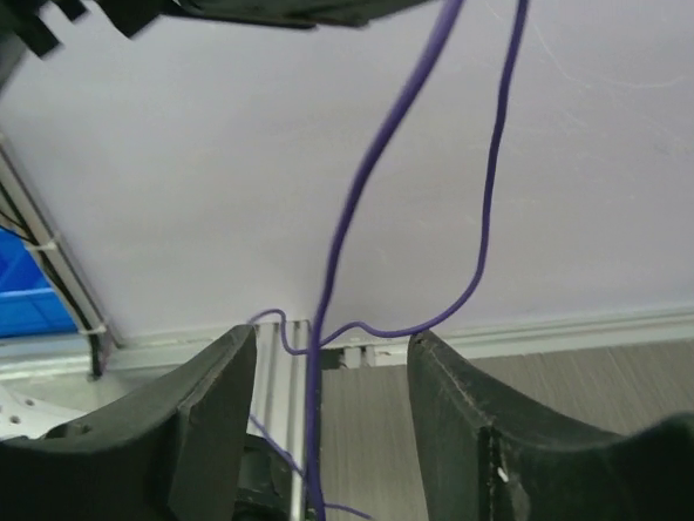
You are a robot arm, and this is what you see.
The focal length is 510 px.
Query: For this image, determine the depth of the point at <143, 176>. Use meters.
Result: Its depth is about 0.583 m.
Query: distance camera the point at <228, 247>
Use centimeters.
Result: Close to 64.8 cm.
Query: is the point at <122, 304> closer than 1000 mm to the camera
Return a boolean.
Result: true
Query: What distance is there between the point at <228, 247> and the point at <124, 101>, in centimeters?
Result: Close to 20.7 cm.
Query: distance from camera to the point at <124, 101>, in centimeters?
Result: 52.8 cm, roughly.
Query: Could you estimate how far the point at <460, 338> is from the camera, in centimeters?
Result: Around 70.9 cm.
